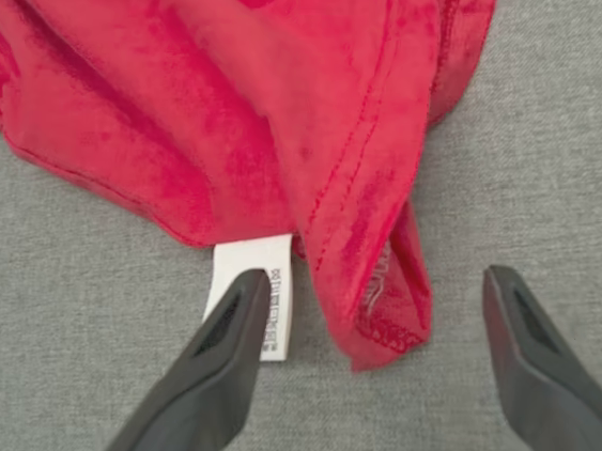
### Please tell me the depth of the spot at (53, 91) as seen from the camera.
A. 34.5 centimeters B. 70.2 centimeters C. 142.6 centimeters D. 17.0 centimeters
D

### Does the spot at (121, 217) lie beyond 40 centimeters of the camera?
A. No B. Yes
A

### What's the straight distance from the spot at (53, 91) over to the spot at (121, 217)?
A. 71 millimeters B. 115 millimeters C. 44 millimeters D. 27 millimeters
C

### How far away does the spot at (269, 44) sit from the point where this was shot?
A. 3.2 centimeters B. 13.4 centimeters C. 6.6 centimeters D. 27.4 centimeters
B

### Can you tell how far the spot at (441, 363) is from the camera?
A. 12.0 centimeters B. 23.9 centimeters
A

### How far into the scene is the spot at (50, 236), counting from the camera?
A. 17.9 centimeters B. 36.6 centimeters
A

